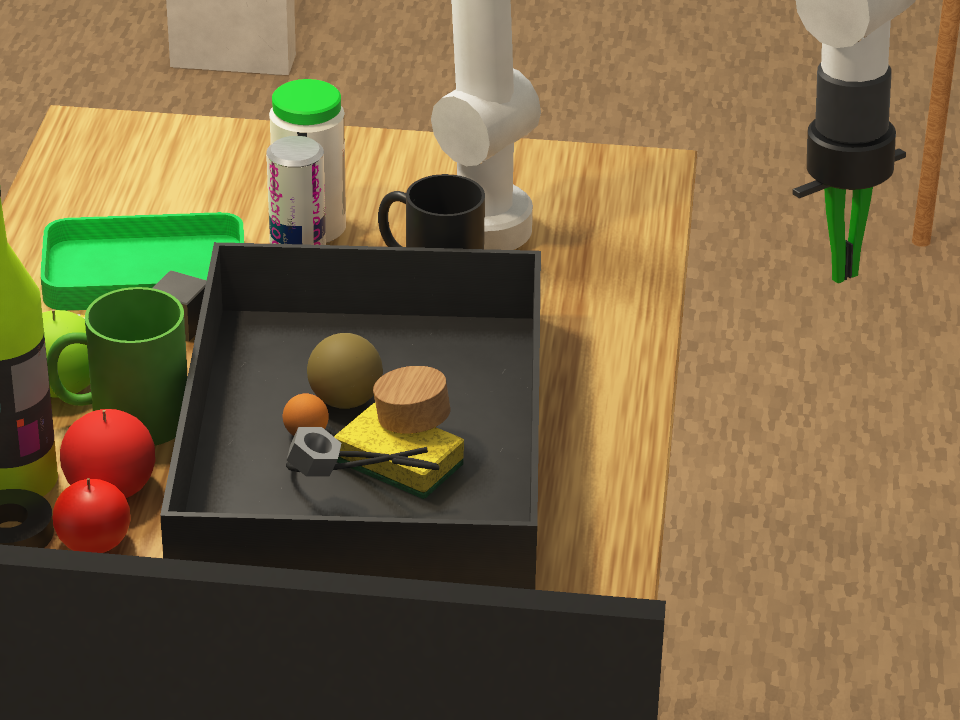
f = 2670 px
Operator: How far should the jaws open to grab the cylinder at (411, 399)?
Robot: About 0.2 ft.
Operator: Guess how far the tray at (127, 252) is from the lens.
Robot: Close to 8.4 ft.
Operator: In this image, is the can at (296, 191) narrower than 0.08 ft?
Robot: No.
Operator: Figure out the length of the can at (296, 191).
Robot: Approximately 0.3 ft.
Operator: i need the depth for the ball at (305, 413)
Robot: It's 7.5 ft away.
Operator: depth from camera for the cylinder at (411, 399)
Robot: It's about 7.4 ft away.
